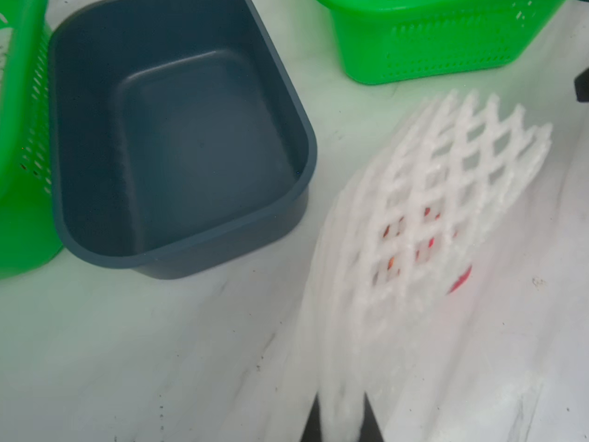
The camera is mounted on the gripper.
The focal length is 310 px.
Looking at this photo, what's the depth of the tub at (209, 146)? (in mm) Roughly is fine. Digits only.
297
Which is the more distant of pixel (477, 349) and pixel (219, 37)?
pixel (219, 37)
How far from the camera would you say pixel (225, 77) is? (in mm) Roughly is fine. Digits only.
330
Find the real distance, not the image one, between pixel (219, 37) and the tub at (209, 146). (in mm) Roughly is fine. Digits only.
115
Work out how far pixel (166, 289) is from the camera's viewpoint. (in mm) Roughly is fine. Digits only.
247
I'd like the distance from the camera to pixel (288, 239). (in mm) Roughly is fine. Digits only.
251
